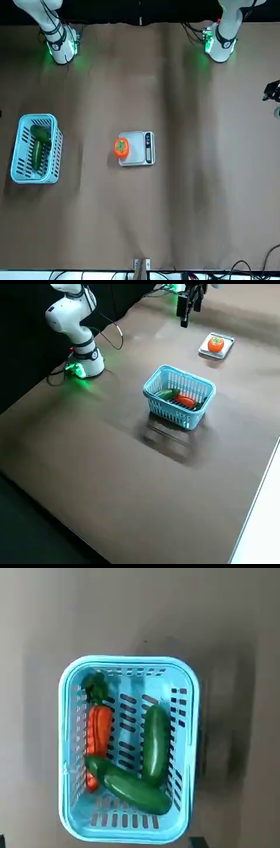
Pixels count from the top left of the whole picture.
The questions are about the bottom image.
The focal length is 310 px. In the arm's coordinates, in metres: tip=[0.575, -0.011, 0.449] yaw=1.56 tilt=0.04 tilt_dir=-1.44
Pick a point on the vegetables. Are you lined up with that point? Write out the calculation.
Vegetables: pixel (155, 746)
Going straight down, the gripper lands at: (122, 731)
Error right in the picture ~ 0.059 m
Error up in the picture ~ -0.022 m
Picture right, in the arm's axes = (cos(yaw), sin(yaw)) = (cos(1.56), sin(1.56)) = (0.011, 1.000)
Picture up, in the arm's axes = (-sin(yaw), cos(yaw)) = (-1.000, 0.011)
Move = error right * picture right + error up * picture up = 0.059 * (0.011, 1.000) + (-0.022) * (-1.000, 0.011) = (0.023, 0.059) m
Goal = tip + move = (0.575, -0.011) + (0.023, 0.059) = (0.598, 0.048) m
Distance to move = sqrt(0.023**2 + 0.059**2) = 0.063 m
Lined up (within 0.02 m)? 0.063 >= 0.02, so no
